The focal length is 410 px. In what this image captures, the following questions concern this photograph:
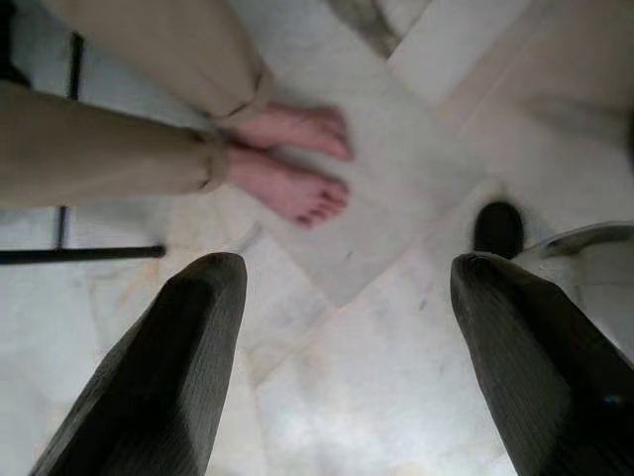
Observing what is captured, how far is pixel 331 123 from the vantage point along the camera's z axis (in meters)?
0.618

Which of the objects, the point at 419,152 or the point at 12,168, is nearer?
the point at 12,168

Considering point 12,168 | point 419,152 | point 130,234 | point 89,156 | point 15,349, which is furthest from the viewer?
point 15,349

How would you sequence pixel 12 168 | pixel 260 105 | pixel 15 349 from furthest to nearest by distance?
1. pixel 15 349
2. pixel 260 105
3. pixel 12 168

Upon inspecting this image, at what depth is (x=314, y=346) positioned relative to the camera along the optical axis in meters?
0.676

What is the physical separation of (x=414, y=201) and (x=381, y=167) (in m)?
0.075

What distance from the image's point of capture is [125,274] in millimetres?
805

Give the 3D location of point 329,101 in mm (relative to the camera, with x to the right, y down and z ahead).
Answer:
(16, -222, 652)

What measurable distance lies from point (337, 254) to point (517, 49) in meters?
0.404

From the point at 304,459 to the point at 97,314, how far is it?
1.680 ft

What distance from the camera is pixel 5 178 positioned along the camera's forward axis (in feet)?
1.035

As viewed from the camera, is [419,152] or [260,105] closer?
[260,105]

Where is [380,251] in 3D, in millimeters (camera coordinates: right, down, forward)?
(97, 21, 636)

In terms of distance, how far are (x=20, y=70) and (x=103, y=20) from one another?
2.482ft

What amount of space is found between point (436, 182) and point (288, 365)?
0.390 m

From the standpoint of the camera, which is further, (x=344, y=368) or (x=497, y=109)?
(x=344, y=368)

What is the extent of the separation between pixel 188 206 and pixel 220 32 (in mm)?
398

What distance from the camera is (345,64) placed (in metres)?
0.643

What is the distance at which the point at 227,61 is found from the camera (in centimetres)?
43.4

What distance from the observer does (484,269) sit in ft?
0.283

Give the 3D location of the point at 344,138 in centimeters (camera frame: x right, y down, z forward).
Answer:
(3.8, -15.6, 62.5)

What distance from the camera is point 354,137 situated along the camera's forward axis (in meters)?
0.641

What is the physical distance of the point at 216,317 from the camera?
0.073m
